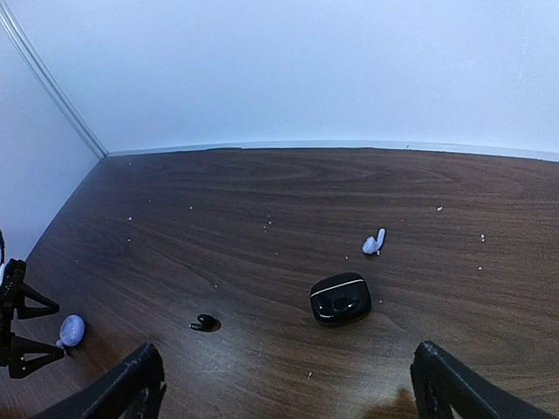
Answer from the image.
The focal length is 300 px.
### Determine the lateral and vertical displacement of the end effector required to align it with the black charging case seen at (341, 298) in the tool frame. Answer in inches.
right: 1.9 inches and down: 3.3 inches

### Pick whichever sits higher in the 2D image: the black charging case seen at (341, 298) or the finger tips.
the black charging case seen at (341, 298)

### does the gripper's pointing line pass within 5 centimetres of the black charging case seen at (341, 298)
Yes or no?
no

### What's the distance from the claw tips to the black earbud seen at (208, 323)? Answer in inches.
8.7 inches

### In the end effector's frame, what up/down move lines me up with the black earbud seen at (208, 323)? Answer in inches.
down: 5.5 inches

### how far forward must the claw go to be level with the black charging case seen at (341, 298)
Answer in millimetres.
132 millimetres

